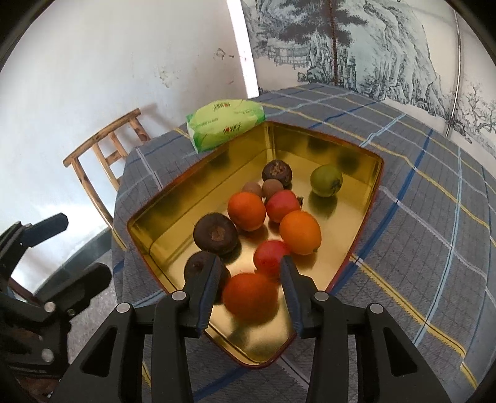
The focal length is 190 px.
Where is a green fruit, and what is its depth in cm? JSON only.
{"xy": [326, 180], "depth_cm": 18.9}
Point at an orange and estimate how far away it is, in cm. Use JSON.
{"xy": [250, 296], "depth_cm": 12.4}
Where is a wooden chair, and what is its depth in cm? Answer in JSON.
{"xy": [107, 155], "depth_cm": 67.1}
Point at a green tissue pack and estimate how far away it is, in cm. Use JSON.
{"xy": [225, 123], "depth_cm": 28.8}
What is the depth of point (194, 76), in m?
0.789
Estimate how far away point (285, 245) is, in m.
0.153
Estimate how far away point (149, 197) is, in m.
0.234
